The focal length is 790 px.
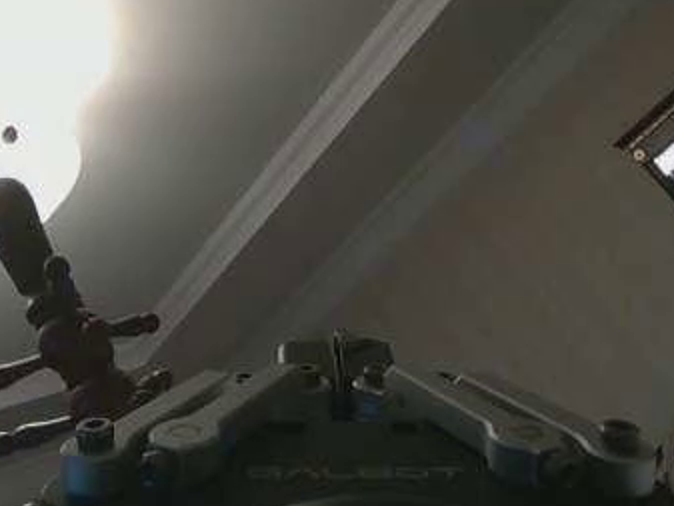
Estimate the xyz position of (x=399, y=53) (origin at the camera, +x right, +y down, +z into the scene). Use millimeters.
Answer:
(244, -793, 3051)

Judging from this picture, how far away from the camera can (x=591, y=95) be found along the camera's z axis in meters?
3.617

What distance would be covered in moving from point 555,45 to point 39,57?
2479 mm

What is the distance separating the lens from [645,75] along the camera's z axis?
11.334ft

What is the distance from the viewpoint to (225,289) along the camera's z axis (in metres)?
4.101

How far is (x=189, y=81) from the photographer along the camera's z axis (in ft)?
8.556

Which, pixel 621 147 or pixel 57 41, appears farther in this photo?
pixel 621 147

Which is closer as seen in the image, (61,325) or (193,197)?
(61,325)

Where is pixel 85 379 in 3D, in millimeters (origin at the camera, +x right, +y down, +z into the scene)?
(-311, 154, 966)

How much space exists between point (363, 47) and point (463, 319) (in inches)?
68.41

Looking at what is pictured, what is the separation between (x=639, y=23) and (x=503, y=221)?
1136 millimetres

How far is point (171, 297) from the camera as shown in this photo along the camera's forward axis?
408.4 centimetres

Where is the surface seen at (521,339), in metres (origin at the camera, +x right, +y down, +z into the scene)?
(0.919, 0.422, 4.056)

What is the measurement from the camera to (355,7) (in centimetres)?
280.9

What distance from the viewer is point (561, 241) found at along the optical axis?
383.3cm

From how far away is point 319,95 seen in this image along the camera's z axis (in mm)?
3226

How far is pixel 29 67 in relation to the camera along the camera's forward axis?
6.896ft

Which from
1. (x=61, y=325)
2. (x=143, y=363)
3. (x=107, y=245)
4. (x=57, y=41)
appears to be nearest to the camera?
(x=61, y=325)

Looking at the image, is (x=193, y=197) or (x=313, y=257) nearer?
(x=193, y=197)

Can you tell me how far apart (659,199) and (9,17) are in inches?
109.87

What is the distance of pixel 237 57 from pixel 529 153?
176.2cm

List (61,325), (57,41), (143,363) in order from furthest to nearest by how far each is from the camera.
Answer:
(143,363), (57,41), (61,325)

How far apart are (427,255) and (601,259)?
0.945m
